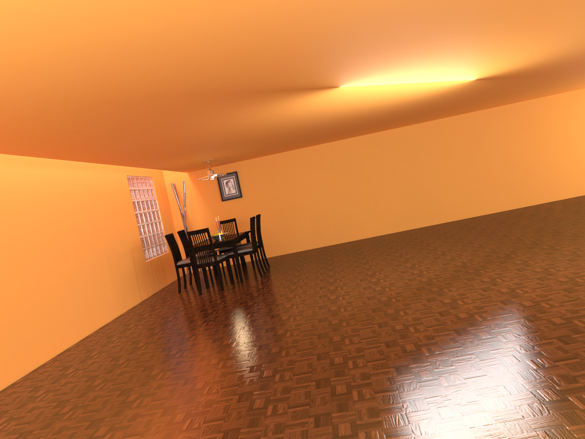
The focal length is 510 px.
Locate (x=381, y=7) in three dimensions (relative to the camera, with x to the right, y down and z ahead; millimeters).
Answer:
(383, -914, 2182)

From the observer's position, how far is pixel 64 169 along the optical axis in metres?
5.40

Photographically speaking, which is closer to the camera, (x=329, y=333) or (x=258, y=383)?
(x=258, y=383)

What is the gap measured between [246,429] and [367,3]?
193 cm

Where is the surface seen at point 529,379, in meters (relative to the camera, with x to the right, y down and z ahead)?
(1.04, 0.70, 2.22)

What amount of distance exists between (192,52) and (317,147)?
251 inches

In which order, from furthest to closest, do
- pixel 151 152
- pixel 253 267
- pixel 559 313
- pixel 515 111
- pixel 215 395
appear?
1. pixel 515 111
2. pixel 253 267
3. pixel 151 152
4. pixel 559 313
5. pixel 215 395

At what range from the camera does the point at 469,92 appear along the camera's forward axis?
18.7 ft

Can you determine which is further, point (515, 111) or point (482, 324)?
point (515, 111)

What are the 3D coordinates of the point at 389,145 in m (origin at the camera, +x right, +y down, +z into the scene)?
(1.62, -1.24, 8.49)

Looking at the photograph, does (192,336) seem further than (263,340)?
Yes

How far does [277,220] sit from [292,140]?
2025mm

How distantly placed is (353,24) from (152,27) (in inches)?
37.1

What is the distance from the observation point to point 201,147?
225 inches

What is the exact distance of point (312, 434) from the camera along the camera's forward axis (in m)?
2.13

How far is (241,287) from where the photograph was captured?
624cm

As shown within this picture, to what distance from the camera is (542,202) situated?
840 centimetres

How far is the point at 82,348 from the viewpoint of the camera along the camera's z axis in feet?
15.3

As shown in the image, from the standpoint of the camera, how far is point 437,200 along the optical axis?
851 cm

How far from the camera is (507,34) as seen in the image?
3.19 metres

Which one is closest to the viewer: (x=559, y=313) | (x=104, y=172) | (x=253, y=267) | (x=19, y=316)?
(x=559, y=313)

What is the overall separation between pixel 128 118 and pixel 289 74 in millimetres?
1142

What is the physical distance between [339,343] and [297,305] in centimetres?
137
